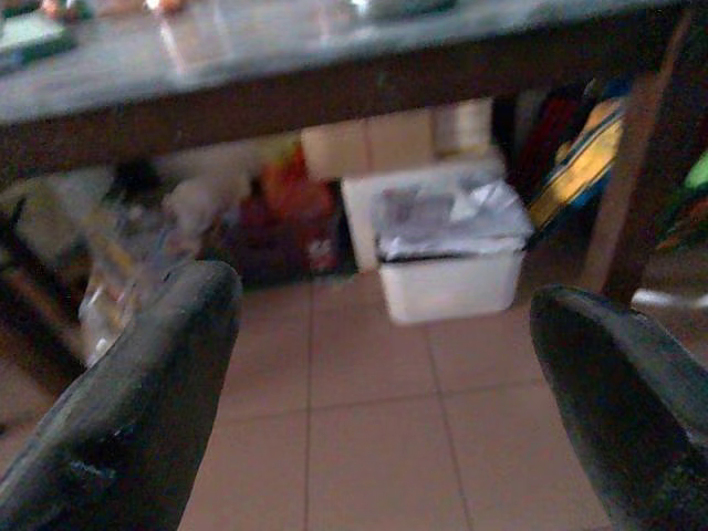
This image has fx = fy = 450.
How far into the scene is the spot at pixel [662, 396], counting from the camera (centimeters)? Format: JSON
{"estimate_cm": 6.1}
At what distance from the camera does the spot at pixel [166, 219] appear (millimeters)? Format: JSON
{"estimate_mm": 1119}
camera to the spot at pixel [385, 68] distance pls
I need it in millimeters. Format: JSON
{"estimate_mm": 471}
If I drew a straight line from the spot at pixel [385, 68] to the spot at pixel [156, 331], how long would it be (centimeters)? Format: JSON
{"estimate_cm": 46.1}
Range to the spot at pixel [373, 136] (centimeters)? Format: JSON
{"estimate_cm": 100.0}
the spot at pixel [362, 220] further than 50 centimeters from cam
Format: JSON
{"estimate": true}
